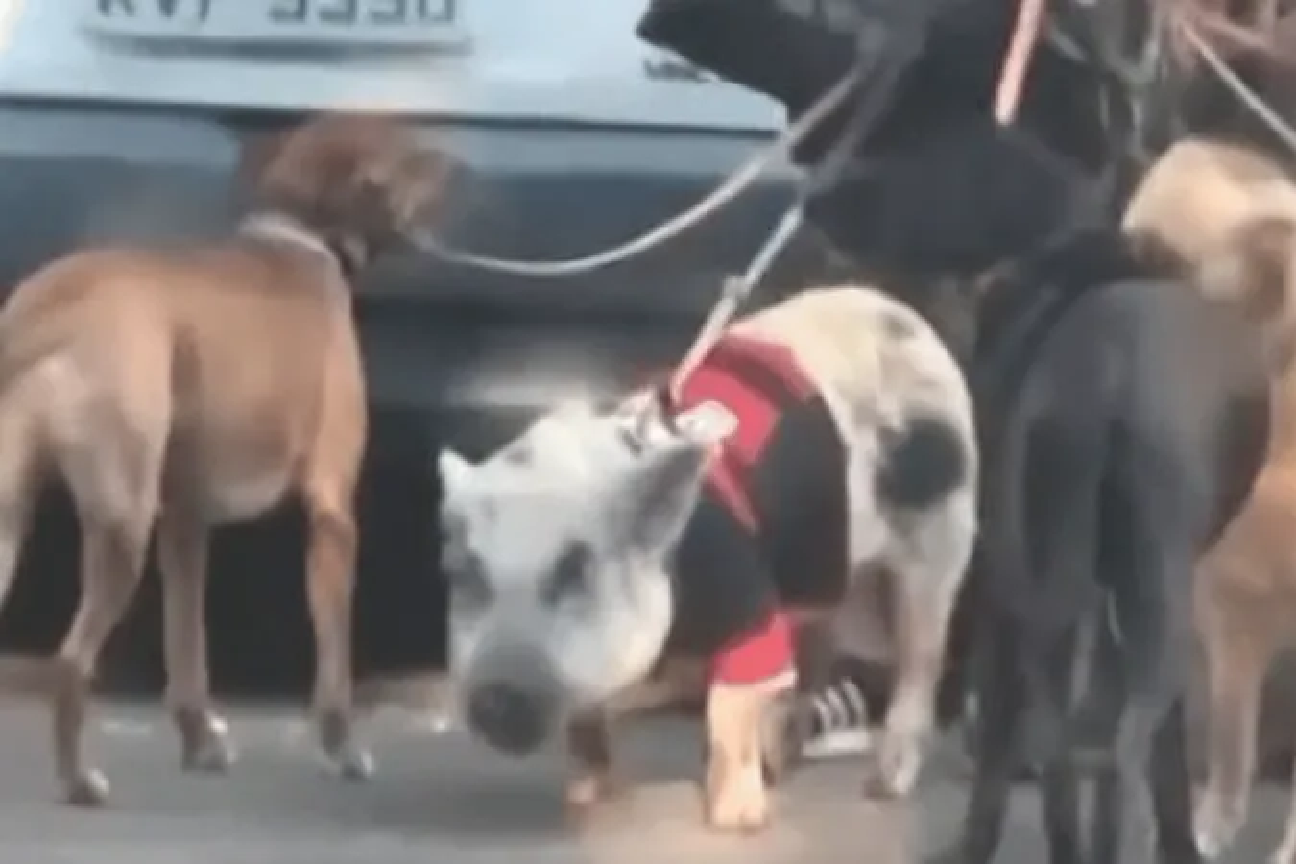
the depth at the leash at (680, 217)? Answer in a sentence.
The estimated depth of the leash at (680, 217) from the camera is 4196 millimeters.
